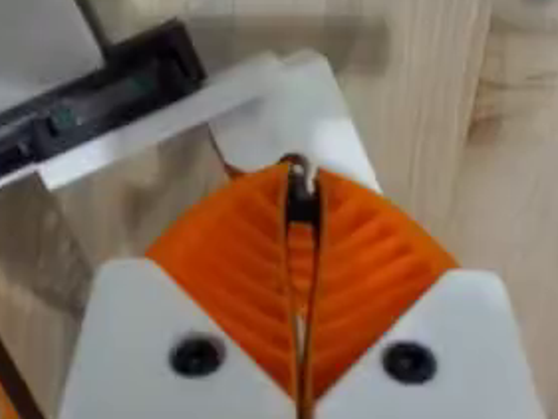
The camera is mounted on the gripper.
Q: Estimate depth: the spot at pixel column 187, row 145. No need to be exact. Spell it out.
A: three hundred ninety-three millimetres
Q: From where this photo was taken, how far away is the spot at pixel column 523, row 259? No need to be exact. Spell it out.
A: four hundred thirty-four millimetres
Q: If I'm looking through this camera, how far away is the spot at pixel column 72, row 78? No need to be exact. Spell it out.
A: one hundred eighty-six millimetres
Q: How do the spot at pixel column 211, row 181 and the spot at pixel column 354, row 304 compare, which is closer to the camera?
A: the spot at pixel column 354, row 304
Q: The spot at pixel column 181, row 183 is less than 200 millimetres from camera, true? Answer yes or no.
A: no
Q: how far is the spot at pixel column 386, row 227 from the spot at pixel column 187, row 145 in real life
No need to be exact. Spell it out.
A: two hundred thirty-four millimetres
